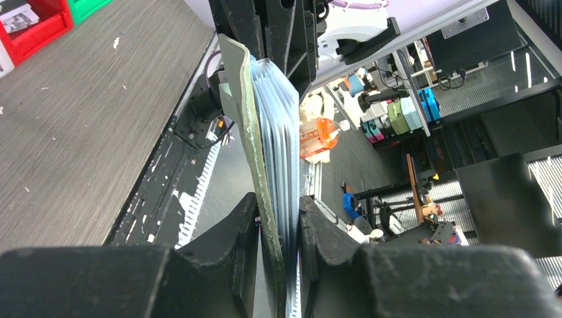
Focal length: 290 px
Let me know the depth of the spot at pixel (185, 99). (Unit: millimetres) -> 634 mm
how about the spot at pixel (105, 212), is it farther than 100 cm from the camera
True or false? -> False
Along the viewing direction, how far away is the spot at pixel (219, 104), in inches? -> 23.7 in
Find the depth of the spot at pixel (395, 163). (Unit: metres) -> 6.111 m
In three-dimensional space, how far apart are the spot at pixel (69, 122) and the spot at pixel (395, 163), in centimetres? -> 632.6 cm
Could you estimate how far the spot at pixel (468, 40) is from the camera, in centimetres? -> 83.4 cm
